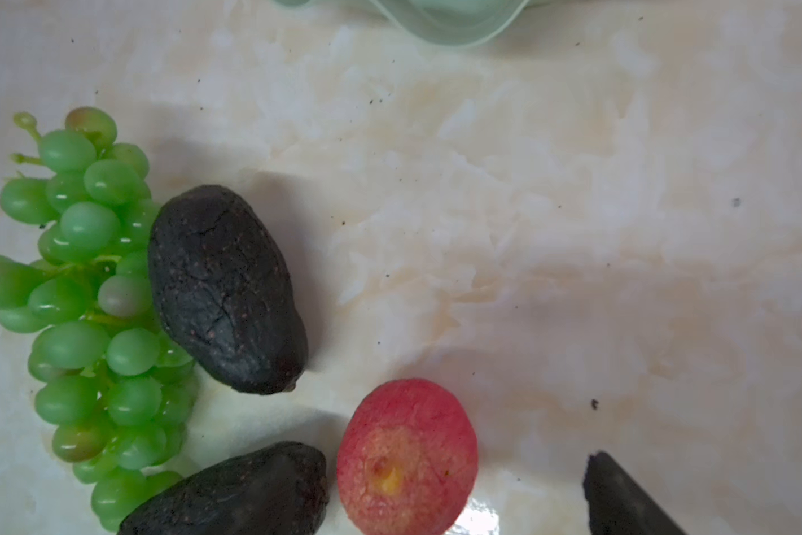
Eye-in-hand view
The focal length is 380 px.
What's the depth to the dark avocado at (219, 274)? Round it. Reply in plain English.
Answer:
6 inches from the camera.
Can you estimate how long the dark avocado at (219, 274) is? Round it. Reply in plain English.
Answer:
3 inches end to end.
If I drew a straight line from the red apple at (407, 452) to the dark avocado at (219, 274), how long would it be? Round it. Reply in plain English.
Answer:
Best guess: 4 inches.
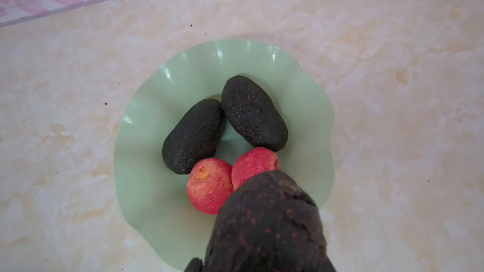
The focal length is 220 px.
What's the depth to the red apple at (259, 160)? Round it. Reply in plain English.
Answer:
9 inches from the camera.
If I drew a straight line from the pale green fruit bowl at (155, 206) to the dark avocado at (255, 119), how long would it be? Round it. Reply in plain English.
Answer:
Best guess: 5 inches.
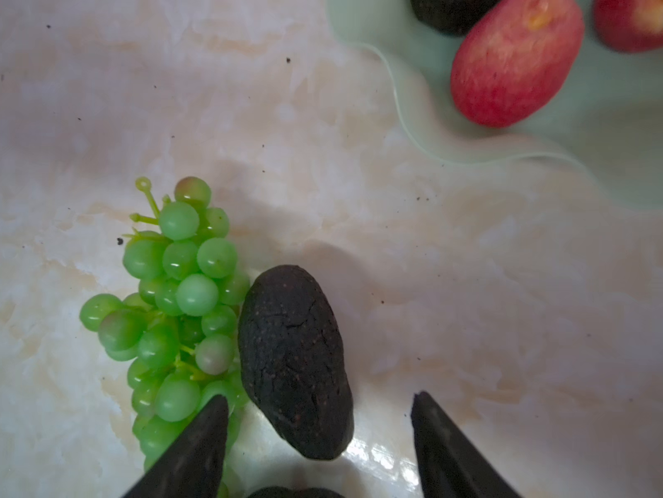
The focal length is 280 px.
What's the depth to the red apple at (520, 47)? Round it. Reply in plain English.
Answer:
5 inches from the camera.
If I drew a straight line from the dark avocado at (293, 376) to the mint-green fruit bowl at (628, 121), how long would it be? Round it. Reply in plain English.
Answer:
Best guess: 8 inches.
